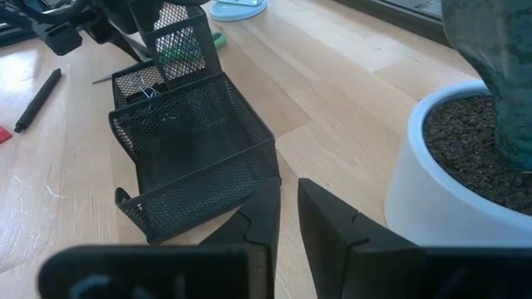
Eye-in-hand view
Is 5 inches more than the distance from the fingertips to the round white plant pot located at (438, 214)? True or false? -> True
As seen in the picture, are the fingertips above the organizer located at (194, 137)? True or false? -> False
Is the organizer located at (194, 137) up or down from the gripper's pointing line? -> Down
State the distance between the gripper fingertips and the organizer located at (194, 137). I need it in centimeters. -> 17.5 centimeters
